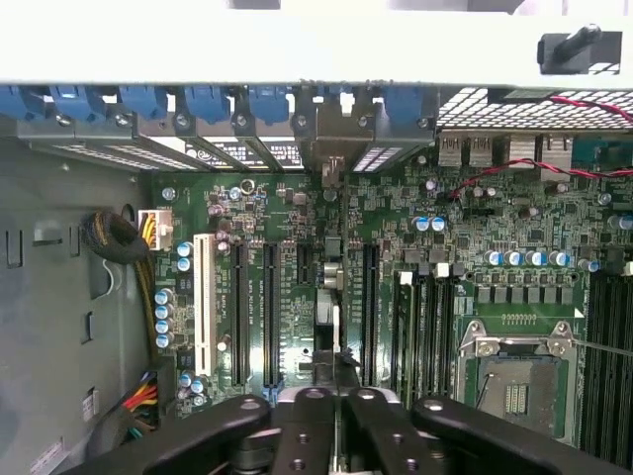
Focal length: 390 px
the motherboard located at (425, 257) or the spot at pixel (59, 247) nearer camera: The spot at pixel (59, 247)
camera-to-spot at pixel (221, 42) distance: 8.9 centimetres
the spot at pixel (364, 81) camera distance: 9.1 centimetres
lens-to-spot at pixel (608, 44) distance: 9.0 centimetres
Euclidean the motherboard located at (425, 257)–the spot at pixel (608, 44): 16.3 centimetres
